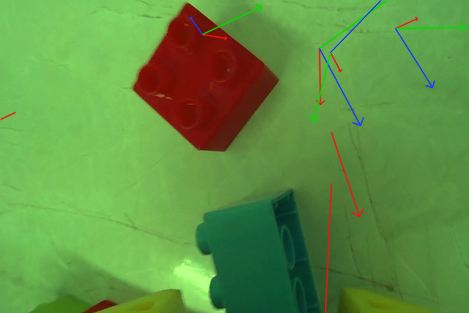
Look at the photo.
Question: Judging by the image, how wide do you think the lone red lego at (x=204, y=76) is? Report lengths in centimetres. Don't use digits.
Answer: Three centimetres

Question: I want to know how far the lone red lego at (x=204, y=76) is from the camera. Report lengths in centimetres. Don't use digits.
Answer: Nine centimetres

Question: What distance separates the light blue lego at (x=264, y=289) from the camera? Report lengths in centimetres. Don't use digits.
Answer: Seven centimetres

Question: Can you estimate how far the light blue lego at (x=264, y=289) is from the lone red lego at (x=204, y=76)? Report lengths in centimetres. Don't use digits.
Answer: Six centimetres

